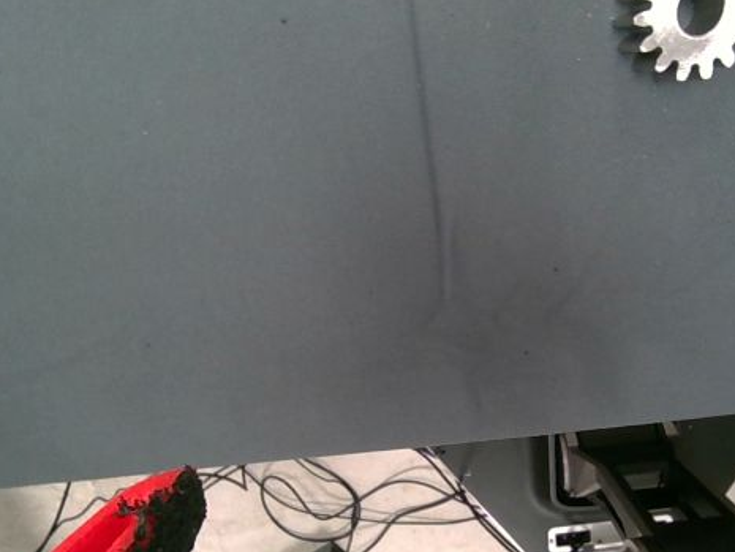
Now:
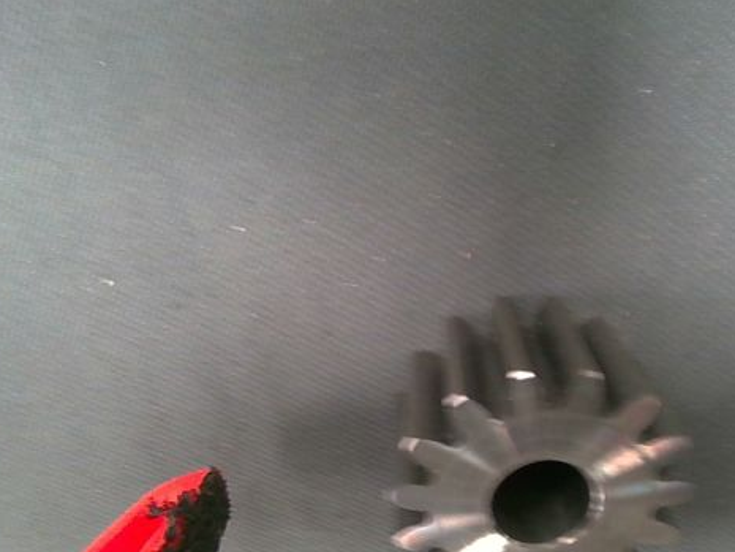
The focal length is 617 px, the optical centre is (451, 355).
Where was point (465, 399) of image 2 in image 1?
out of view
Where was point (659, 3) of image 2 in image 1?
out of view
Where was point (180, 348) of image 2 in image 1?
out of view
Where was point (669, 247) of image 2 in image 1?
out of view
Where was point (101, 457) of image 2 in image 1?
out of view
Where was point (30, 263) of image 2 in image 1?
out of view
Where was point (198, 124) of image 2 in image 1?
out of view
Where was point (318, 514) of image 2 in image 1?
out of view
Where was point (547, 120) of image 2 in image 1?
out of view
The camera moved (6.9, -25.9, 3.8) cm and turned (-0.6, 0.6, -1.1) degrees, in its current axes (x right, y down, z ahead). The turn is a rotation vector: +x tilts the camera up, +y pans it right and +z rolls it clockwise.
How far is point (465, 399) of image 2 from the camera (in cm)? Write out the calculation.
Same point in image 1: out of view, so can't triangulate
Depth by eye ≈ 7.6 cm
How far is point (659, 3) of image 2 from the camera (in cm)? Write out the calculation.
Same point in image 1: out of view, so can't triangulate
Depth by eye ≈ 7.8 cm
